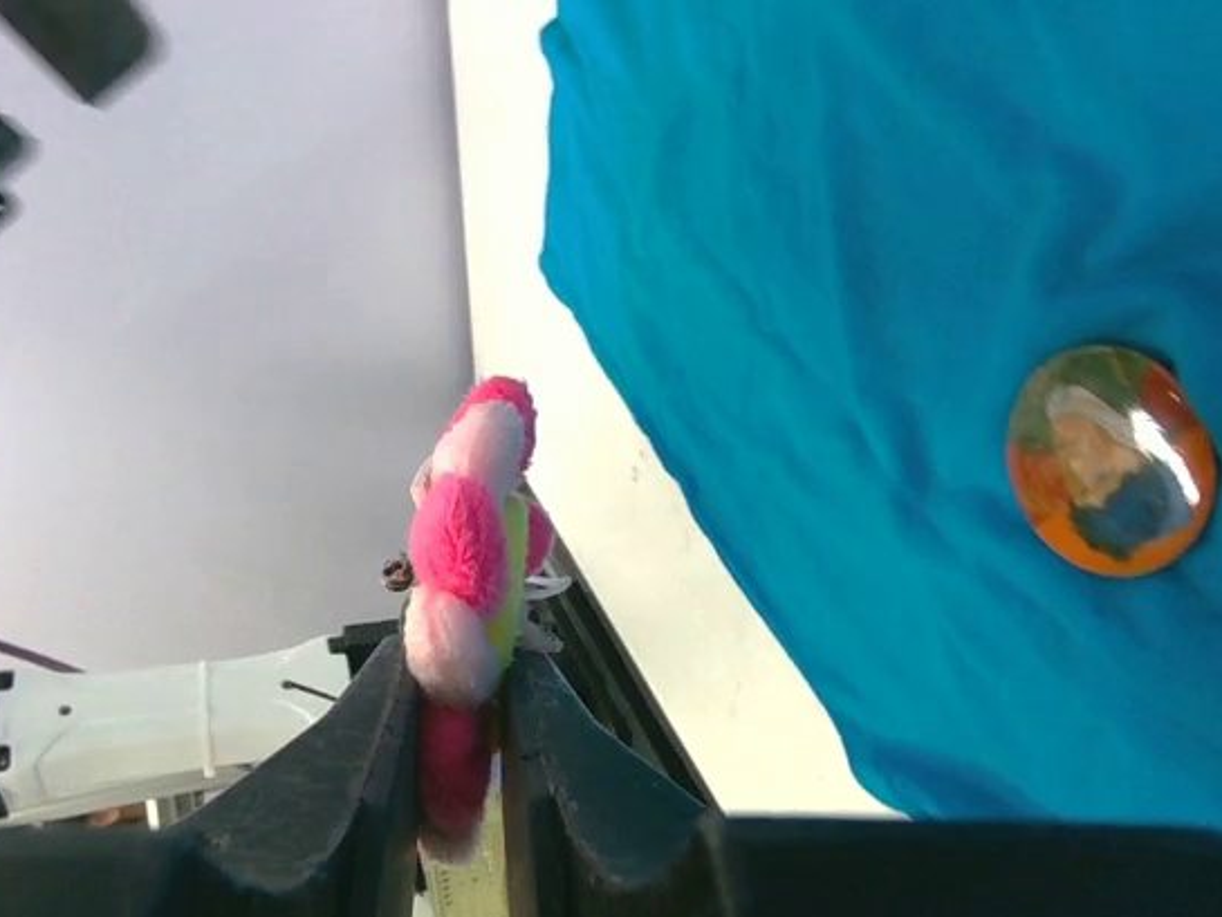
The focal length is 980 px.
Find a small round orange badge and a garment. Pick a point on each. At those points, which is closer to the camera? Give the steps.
Small round orange badge: at (1113, 449), depth ≈ 17.4 cm
Garment: at (895, 196), depth ≈ 22.8 cm
Comparison: 17.4 < 22.8
Answer: small round orange badge
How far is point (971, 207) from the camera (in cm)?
20.3
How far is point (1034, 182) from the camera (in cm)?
18.4
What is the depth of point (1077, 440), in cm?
18.2
